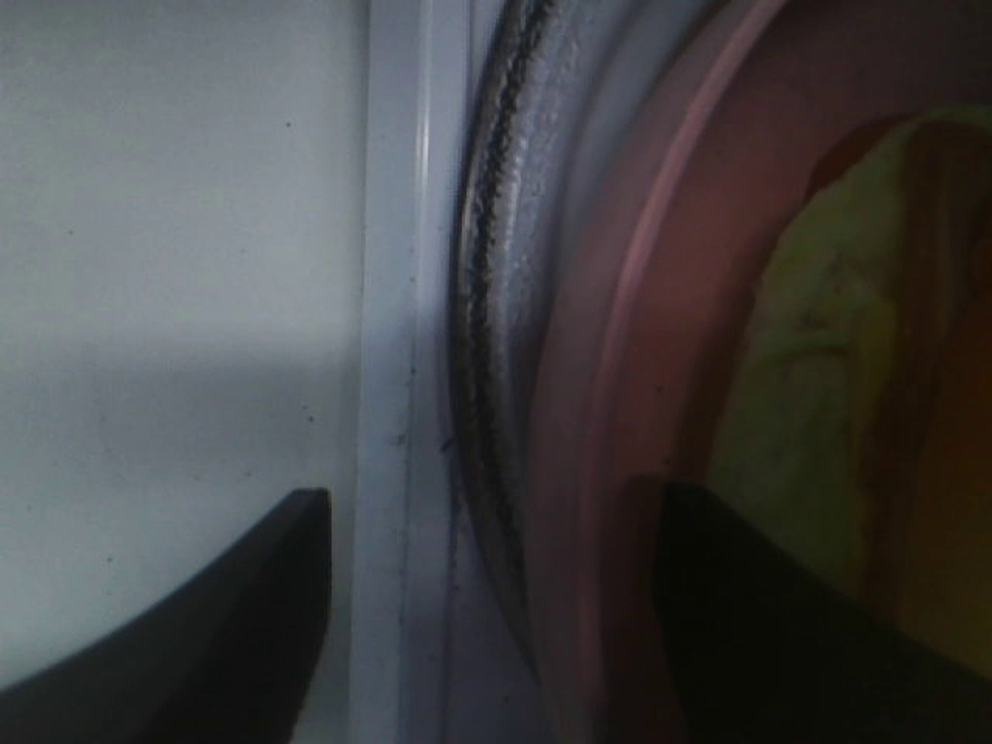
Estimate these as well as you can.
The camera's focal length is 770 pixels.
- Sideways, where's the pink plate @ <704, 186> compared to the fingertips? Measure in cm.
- Estimate: 3.9 cm right.
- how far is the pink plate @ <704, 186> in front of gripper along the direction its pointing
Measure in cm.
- About 4.1 cm, forward only.
